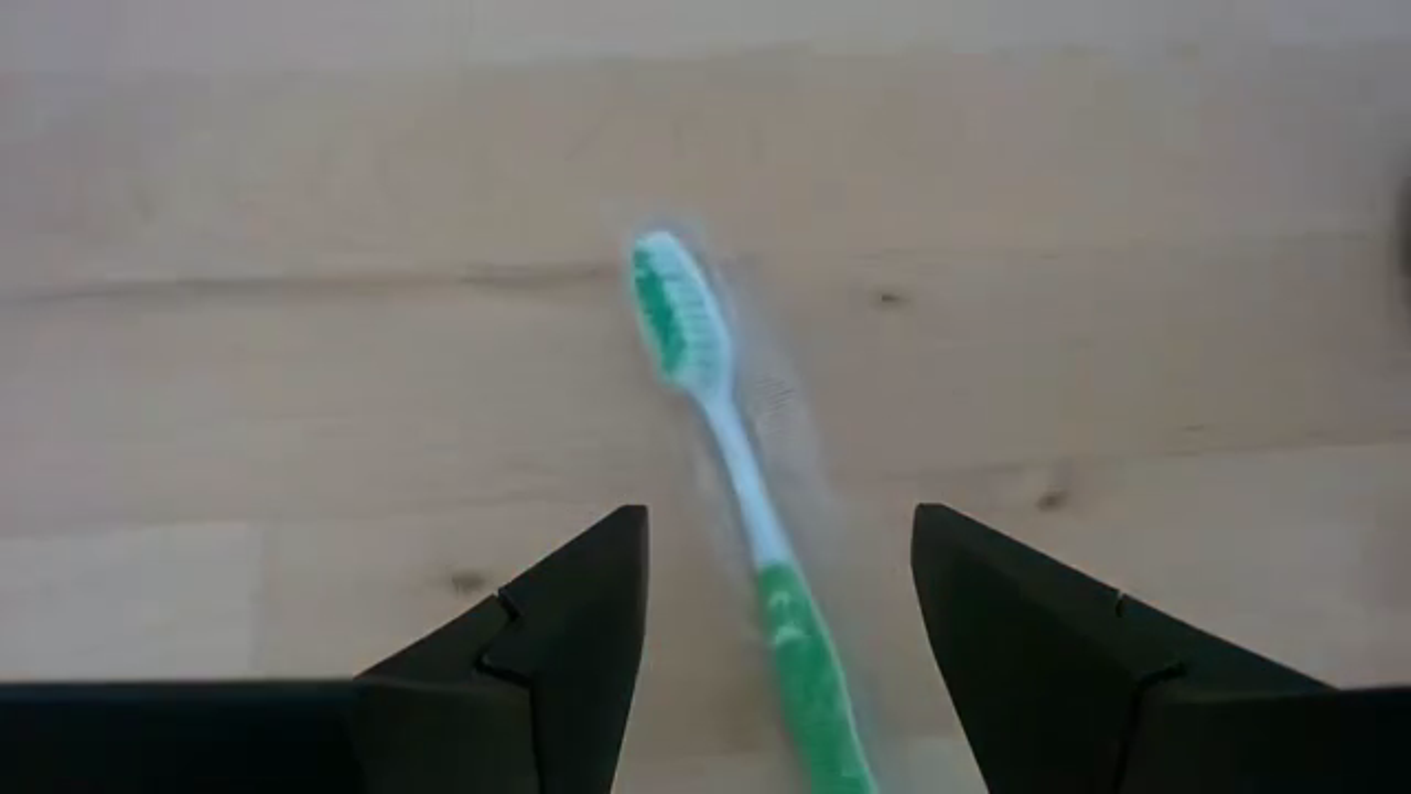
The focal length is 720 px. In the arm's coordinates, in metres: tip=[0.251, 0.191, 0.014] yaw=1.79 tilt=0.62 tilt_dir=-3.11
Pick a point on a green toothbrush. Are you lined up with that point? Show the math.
Green toothbrush: pixel (739, 477)
Spot straight below the gripper: (750, 540)
Offset right in the image ≈ -0.002 m
Offset up in the image ≈ 0.012 m
Image right, in the arm's axes = (cos(yaw), sin(yaw)) = (cos(1.79), sin(1.79)) = (-0.217, 0.976)
Image up, in the arm's axes = (-sin(yaw), cos(yaw)) = (-0.976, -0.217)
Move = offset right × image right + offset up × image up = -0.002 × (-0.217, 0.976) + 0.012 × (-0.976, -0.217) = (-0.011, -0.005) m
Goal = tip + move = (0.251, 0.191) + (-0.011, -0.005) = (0.240, 0.186) m
Distance to move = √((-0.011)² + (-0.005)²) = 0.012 m
Lined up (within 0.02 m)? 0.012 < 0.02, so yes
